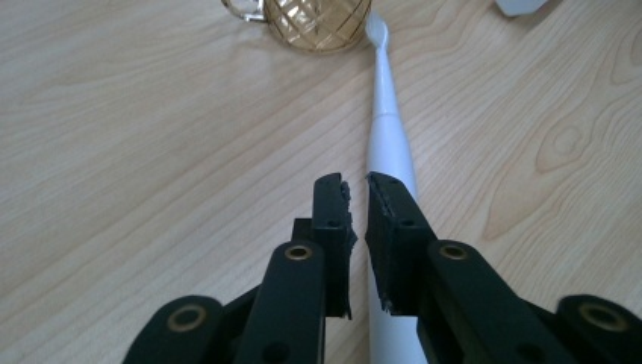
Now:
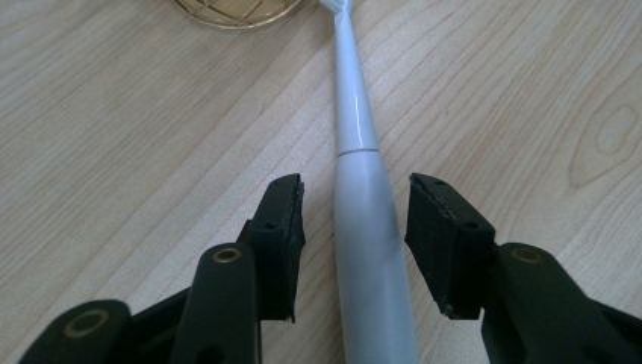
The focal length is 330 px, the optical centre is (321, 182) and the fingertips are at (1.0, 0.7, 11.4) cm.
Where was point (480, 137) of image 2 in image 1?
[470, 133]
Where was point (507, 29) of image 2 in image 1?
[488, 75]
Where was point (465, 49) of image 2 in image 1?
[460, 82]
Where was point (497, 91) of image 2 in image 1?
[482, 108]
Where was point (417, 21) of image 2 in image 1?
[428, 64]
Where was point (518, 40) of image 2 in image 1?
[495, 82]
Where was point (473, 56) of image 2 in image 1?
[465, 87]
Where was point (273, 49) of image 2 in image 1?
[333, 68]
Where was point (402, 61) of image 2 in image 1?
[417, 84]
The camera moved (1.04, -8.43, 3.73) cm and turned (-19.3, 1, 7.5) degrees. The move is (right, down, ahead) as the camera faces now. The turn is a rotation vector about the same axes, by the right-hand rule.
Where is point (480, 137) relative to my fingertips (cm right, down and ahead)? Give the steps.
Match in image 1: (470, 133)
Lens distortion: small
Without the rotation = (470, 133) rotated by (19.3, -1, -7.5) degrees = (465, -13)
Disparity in y = -13 - 137 = -150 px
Pixels from centre = -13 - 182 = -195 px
Depth = (focal length · move down - pixels from centre · move ahead) / disparity = (330 · (-8.43) - (-195) · 3.73) / (-150) = (-2781.9 - (-727.35)) / (-150) = -2054.55 / (-150) = 13.7 cm
Right of the camera = (x - centre x) · depth / focal length = (480 - 321) · 13.7 / 330 = 6.6 cm
Down from the camera = (y - centre y) · depth / focal length = (137 - 182) · 13.7 / 330 = -1.9 cm
From the fingertips = (right, down, depth) - fingertips = (6.6, -1.9, 13.7) - (1.0, 0.7, 11.4) = (5.6, -2.6, 2.3) cm
Is that point where the fingertips would close? no
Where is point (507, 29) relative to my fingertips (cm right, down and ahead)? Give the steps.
Match in image 1: (488, 75)
Lens distortion: small
Without the rotation = (488, 75) rotated by (19.3, -1, -7.5) degrees = (488, -94)
Disparity in y = -94 - 29 = -123 px
Pixels from centre = -94 - 182 = -276 px
Depth = (focal length · move down - pixels from centre · move ahead) / disparity = (330 · (-8.43) - (-276) · 3.73) / (-123) = (-2781.9 - (-1029.48)) / (-123) = -1752.42 / (-123) = 14.2 cm
Right of the camera = (x - centre x) · depth / focal length = (507 - 321) · 14.2 / 330 = 8.0 cm
Down from the camera = (y - centre y) · depth / focal length = (29 - 182) · 14.2 / 330 = -6.6 cm
From the fingertips = (right, down, depth) - fingertips = (8.0, -6.6, 14.2) - (1.0, 0.7, 11.4) = (7.0, -7.3, 2.8) cm
Is that point where the fingertips would close? no
